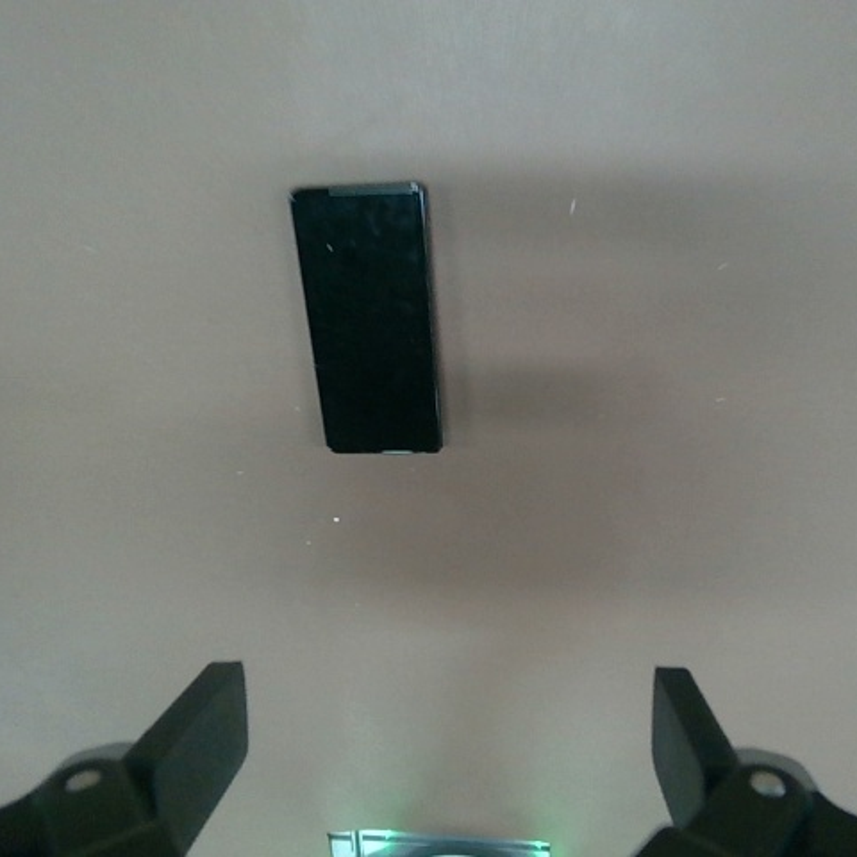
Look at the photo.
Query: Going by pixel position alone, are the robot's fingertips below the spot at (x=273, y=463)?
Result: yes
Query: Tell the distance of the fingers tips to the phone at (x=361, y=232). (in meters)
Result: 0.277
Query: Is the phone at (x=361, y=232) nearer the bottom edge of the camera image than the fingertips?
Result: no
